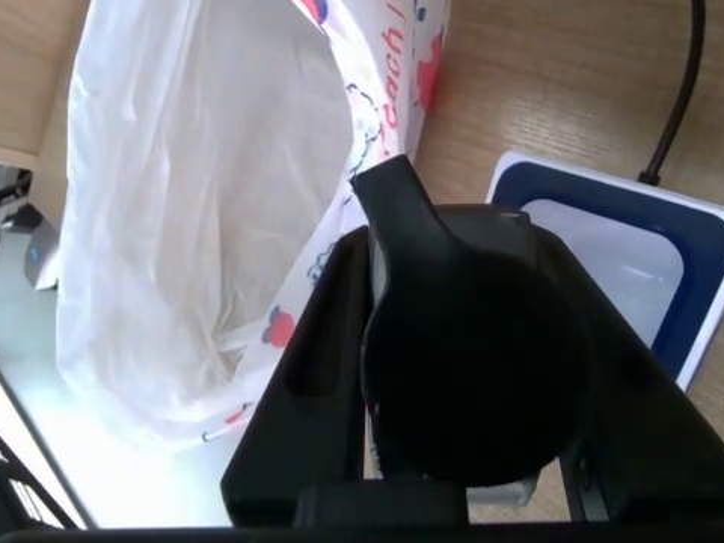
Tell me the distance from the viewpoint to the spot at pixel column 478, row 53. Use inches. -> 11.2
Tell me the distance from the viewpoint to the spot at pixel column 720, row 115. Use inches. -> 8.2
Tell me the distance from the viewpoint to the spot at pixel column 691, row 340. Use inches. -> 6.0
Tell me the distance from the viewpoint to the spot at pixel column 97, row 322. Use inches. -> 12.9
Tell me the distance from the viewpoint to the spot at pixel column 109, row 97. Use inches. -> 12.6
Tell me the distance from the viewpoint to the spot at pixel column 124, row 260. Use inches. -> 13.3
